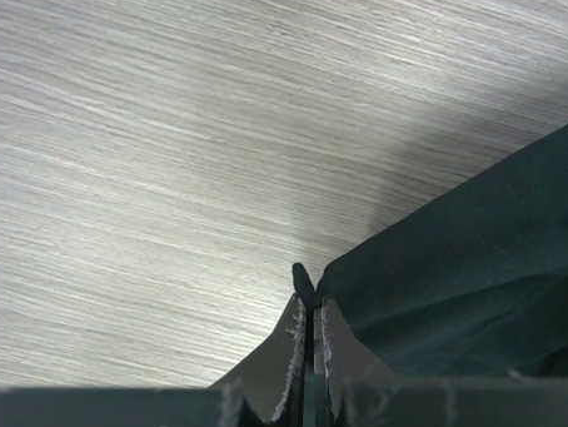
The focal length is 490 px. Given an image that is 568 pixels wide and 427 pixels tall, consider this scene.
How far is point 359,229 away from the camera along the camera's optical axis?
28.6cm

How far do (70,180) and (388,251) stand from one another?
187mm

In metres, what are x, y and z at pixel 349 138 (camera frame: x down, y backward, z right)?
(-0.042, -0.277, 0.037)

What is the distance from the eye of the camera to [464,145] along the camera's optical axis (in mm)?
273

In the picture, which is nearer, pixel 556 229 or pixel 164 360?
pixel 556 229

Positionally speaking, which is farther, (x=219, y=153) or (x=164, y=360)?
(x=164, y=360)

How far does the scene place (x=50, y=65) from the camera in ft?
0.919

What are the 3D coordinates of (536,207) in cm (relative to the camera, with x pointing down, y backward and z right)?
(-0.4, -26.6, 14.2)

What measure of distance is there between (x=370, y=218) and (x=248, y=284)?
83 mm

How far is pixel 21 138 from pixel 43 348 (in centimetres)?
12.9

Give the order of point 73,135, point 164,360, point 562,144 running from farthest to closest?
point 164,360, point 73,135, point 562,144

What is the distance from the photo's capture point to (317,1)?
0.870 ft

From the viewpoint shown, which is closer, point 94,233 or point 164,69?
point 164,69

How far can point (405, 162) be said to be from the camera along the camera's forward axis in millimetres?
277

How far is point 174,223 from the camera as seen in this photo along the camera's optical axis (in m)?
0.293

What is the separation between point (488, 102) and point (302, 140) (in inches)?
4.17

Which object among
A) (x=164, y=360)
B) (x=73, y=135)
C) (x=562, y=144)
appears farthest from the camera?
(x=164, y=360)

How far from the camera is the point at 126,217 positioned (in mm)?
294

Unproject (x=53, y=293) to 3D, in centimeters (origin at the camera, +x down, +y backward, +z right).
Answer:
(4.9, -30.6, -13.9)

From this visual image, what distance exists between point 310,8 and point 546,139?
14.7 centimetres

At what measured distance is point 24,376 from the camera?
31.8 cm

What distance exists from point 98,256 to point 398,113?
0.634 ft

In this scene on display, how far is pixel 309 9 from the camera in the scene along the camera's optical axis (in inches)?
10.47
